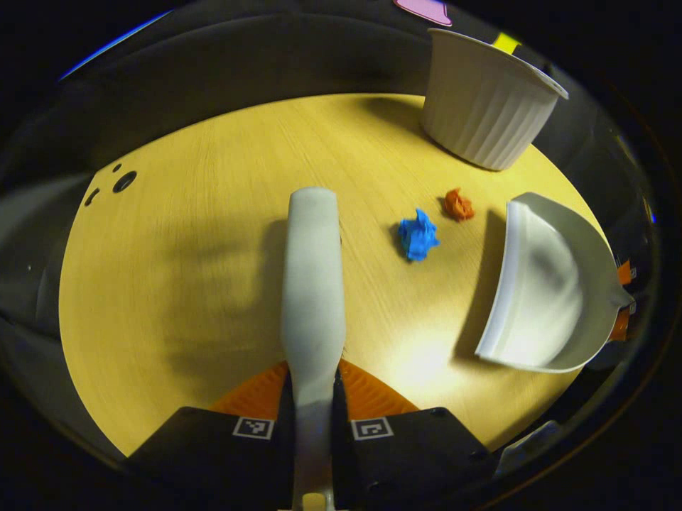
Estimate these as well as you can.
Where along the depth axis is the small broom located at (312, 284), counting from the camera?
118 millimetres
Compute the depth of point (216, 133) in camera coordinates.
275 millimetres
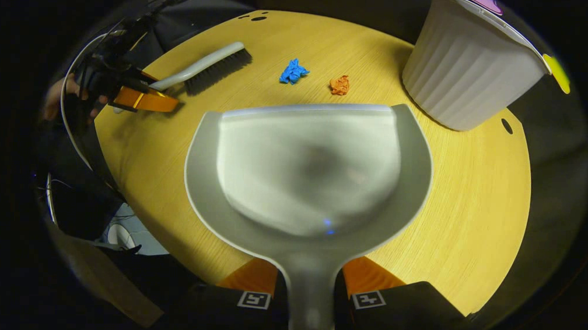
Where along the depth axis is point (279, 142), counting from the camera?
181 millimetres
Compute the depth of the crumpled orange paper scrap located at (340, 85) in camera coordinates.
273 millimetres
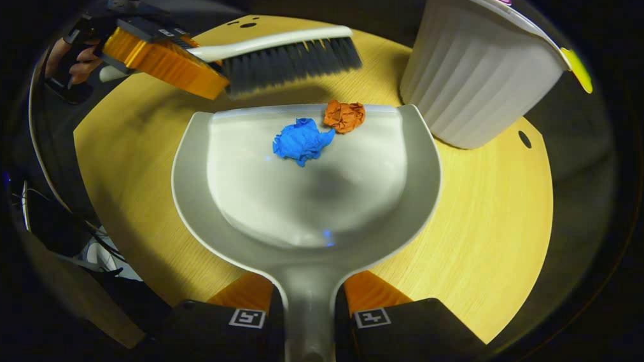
Where along the depth axis is the pale grey dustpan located at (307, 191), counting from the camera?
172 millimetres
Compute the depth of point (379, 95) in camera coordinates.
306 millimetres
